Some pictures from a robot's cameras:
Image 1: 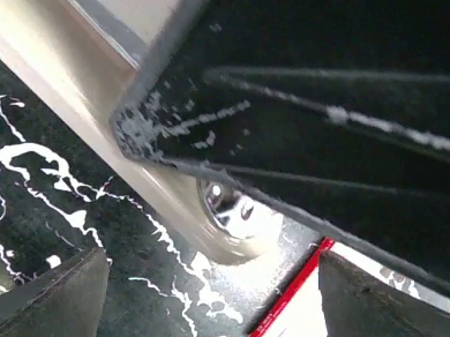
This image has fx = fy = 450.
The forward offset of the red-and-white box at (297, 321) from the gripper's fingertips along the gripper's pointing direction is 16 millimeters.
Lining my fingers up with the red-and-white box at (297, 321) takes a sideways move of 41 millimeters right.
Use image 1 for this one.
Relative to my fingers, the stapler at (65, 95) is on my left.
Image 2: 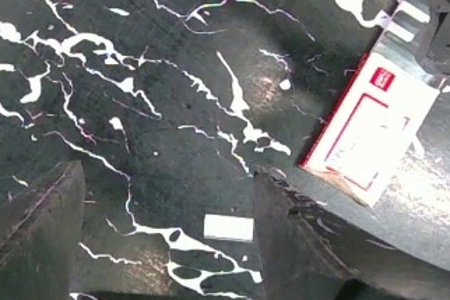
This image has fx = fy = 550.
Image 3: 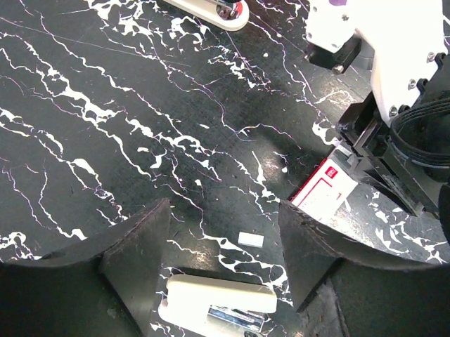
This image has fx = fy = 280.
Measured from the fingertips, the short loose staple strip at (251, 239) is 143 millimeters away.
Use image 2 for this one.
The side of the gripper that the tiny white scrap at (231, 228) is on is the right.
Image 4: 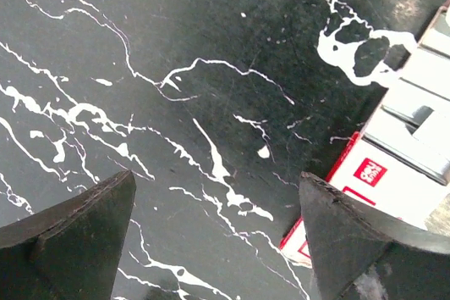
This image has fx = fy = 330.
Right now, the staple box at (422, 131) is 85 millimeters from the gripper tips.
